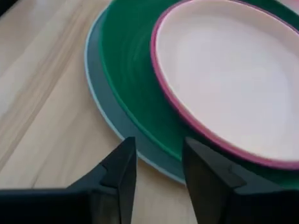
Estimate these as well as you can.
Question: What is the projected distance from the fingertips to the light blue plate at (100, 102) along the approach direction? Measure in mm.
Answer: Around 58 millimeters.

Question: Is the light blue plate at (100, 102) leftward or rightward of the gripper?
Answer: Left.

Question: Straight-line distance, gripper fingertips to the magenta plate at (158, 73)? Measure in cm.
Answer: Around 7.4 centimeters.

